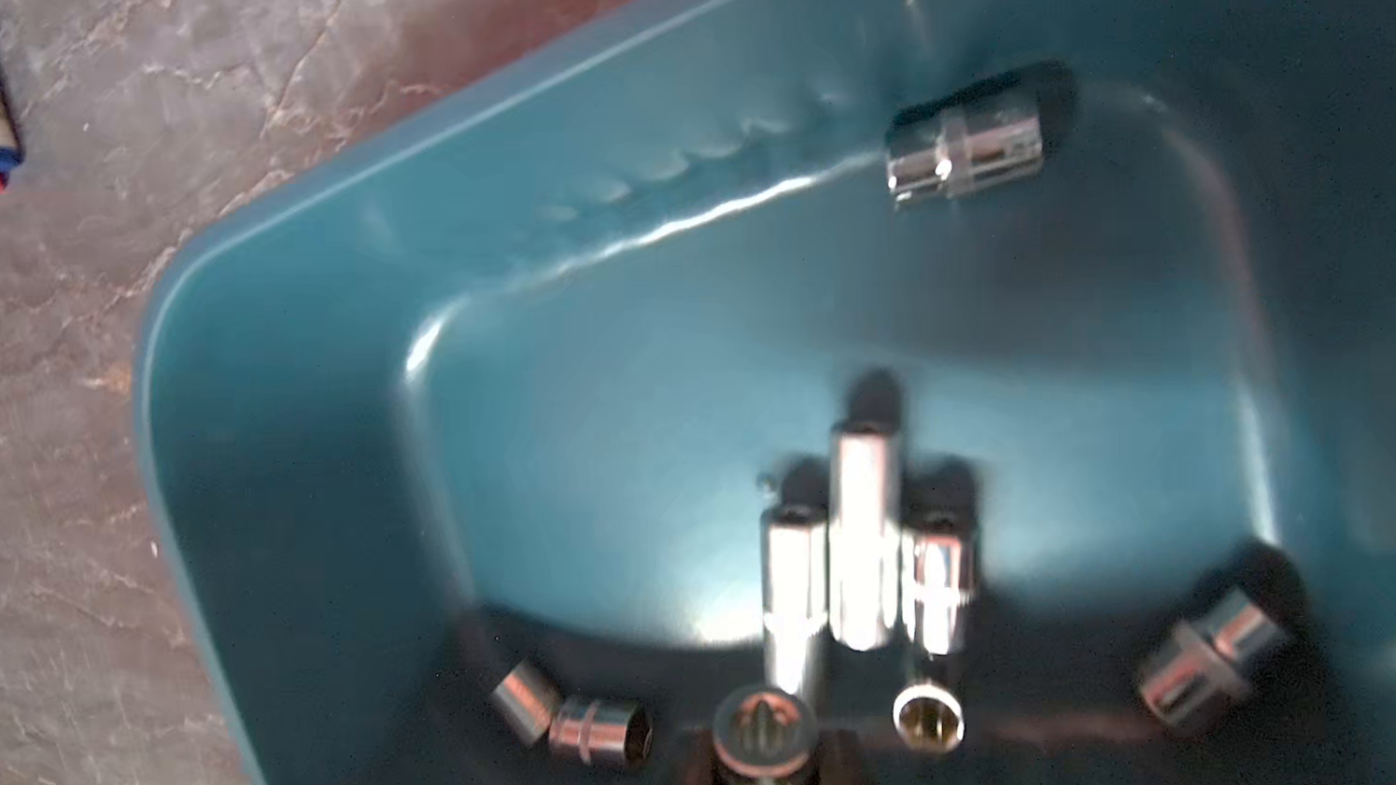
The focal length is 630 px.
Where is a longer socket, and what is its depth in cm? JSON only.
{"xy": [863, 448], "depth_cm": 14.0}
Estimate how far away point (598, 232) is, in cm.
16.1
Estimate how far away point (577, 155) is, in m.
0.120
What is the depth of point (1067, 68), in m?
0.123
